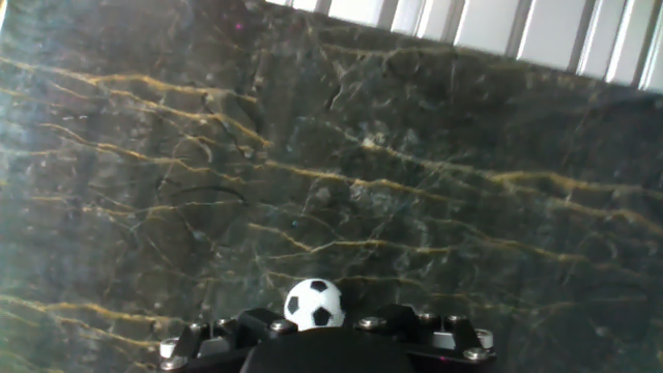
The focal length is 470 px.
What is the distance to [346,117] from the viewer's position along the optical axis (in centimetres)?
29.3

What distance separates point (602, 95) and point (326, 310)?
0.215m

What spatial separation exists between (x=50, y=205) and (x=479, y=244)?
0.271 meters

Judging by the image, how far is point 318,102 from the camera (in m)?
0.293

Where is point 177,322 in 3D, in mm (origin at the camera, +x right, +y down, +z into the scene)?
(-100, 89, 297)

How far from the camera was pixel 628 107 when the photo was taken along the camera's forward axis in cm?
29.4

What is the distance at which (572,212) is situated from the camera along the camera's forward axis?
29.5 centimetres

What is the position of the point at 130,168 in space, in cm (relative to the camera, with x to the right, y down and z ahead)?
(-12.9, -0.9, 29.6)

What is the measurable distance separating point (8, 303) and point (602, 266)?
0.377 metres

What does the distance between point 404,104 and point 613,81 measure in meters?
0.132

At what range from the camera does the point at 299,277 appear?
0.296 m

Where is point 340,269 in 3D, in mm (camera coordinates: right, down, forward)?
(3, 55, 296)

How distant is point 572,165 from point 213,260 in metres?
0.233

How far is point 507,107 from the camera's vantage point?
293 millimetres

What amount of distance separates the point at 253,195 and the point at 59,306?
0.142 metres

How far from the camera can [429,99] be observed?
0.293m

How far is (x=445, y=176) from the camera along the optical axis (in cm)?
29.4

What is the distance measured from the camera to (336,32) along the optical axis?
29.3cm
